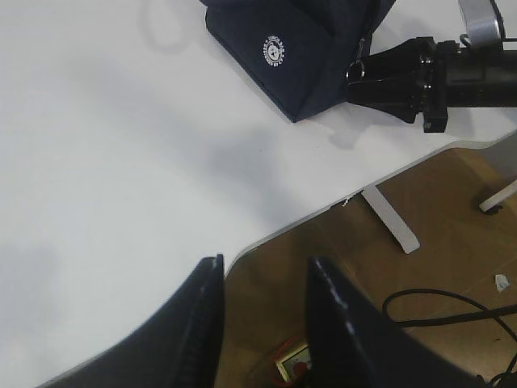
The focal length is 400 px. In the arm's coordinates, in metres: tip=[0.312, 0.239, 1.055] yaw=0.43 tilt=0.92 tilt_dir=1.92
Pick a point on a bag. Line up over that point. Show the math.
Bag: pixel (296, 46)
Where the gripper would land: (228, 376)
Error right in the image: about 0.058 m
Error up in the image: about 0.320 m
Image right, in the arm's axes = (cos(yaw), sin(yaw)) = (cos(0.43), sin(0.43)) = (0.909, 0.417)
Image up, in the arm's axes = (-sin(yaw), cos(yaw)) = (-0.417, 0.909)
Move = error right * image right + error up * image up = 0.058 * (0.909, 0.417) + 0.320 * (-0.417, 0.909) = (-0.081, 0.315) m
Target = tip + move = (0.312, 0.239) + (-0.081, 0.315) = (0.231, 0.554) m
Distance to move = sqrt((-0.081)^2 + 0.315^2) = 0.325 m
Lined up before moving (within 0.02 m)? 0.325 >= 0.02, so no
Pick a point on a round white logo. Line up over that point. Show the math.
Round white logo: pixel (273, 48)
Where the gripper would land: (228, 376)
Error right in the image: about 0.034 m
Error up in the image: about 0.339 m
Image right, in the arm's axes = (cos(yaw), sin(yaw)) = (cos(0.43), sin(0.43)) = (0.909, 0.417)
Image up, in the arm's axes = (-sin(yaw), cos(yaw)) = (-0.417, 0.909)
Move = error right * image right + error up * image up = 0.034 * (0.909, 0.417) + 0.339 * (-0.417, 0.909) = (-0.110, 0.322) m
Target = tip + move = (0.312, 0.239) + (-0.110, 0.322) = (0.202, 0.561) m
Distance to move = sqrt((-0.110)^2 + 0.322^2) = 0.340 m
Lined up before moving (within 0.02 m)? 0.340 >= 0.02, so no
